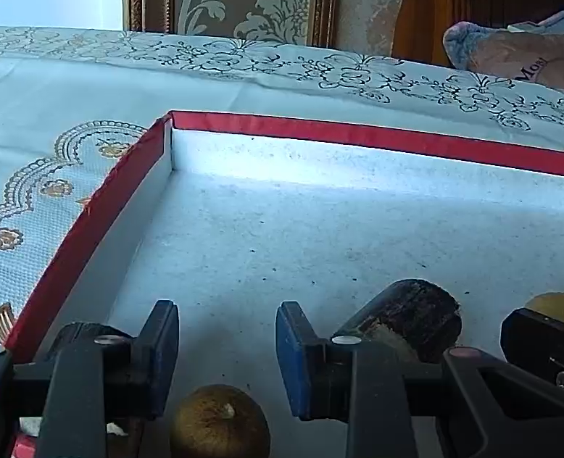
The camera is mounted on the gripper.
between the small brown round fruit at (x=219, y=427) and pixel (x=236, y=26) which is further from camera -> pixel (x=236, y=26)
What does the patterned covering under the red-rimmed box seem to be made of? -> It seems to be made of fabric with embroidered decoration.
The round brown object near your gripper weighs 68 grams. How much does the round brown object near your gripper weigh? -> It weighs 68 grams.
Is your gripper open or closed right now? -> It's open.
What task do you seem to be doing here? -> I seem to be picking up or sorting the objects in a shallow red-rimmed box.
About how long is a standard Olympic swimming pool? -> 50 metres
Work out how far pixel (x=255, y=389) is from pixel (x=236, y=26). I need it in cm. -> 79.4 centimeters
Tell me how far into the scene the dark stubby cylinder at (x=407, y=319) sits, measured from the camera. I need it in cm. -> 16.0 centimeters
